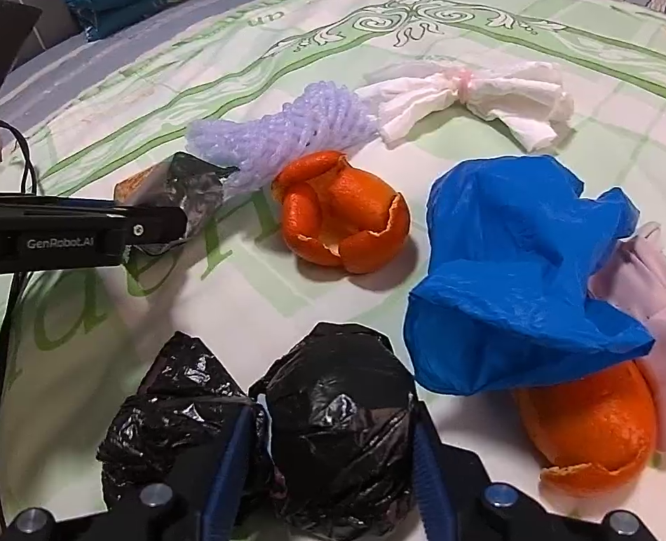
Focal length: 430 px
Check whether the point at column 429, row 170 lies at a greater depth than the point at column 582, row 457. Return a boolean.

true

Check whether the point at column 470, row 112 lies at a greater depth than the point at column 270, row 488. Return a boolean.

true

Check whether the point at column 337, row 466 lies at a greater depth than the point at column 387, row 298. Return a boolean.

false

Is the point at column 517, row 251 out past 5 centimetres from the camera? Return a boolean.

true

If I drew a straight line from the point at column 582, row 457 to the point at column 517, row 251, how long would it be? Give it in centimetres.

6.7

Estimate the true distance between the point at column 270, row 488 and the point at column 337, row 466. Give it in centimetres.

2.2

